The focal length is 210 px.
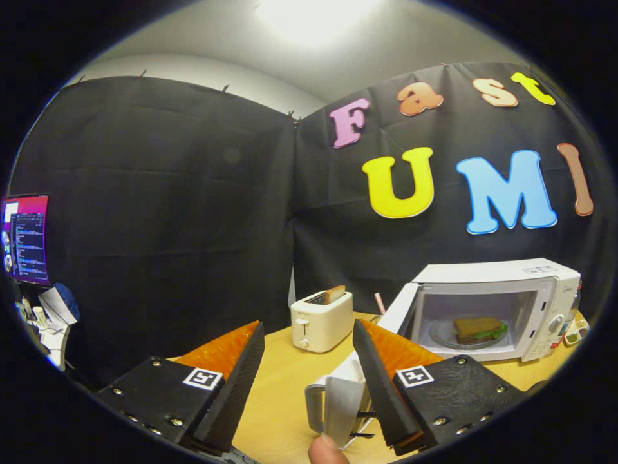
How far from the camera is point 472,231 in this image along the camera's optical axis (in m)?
0.545

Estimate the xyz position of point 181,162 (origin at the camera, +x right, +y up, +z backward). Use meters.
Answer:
(-0.552, 0.353, -0.748)

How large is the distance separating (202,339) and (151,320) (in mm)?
248

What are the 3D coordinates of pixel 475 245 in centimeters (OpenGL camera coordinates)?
(55.0, -4.3, -53.8)

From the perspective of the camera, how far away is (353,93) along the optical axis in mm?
971

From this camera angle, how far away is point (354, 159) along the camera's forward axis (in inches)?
36.39

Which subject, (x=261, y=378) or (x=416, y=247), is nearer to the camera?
(x=261, y=378)

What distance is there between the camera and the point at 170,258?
702mm

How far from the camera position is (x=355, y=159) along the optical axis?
92.4 centimetres

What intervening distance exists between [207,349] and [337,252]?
0.884 metres

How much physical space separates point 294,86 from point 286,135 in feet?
5.513

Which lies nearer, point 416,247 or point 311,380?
point 311,380

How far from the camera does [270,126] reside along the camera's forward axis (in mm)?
1100

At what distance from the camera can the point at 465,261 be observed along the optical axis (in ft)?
1.840

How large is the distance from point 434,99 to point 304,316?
109.8 centimetres

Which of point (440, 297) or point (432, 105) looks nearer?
point (440, 297)

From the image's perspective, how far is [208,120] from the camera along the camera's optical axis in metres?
0.834

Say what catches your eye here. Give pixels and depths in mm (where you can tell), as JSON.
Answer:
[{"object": "plate", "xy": [442, 334], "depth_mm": 384}, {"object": "worktop", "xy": [278, 399]}, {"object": "microwave", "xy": [491, 308]}, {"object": "person", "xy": [327, 450]}]
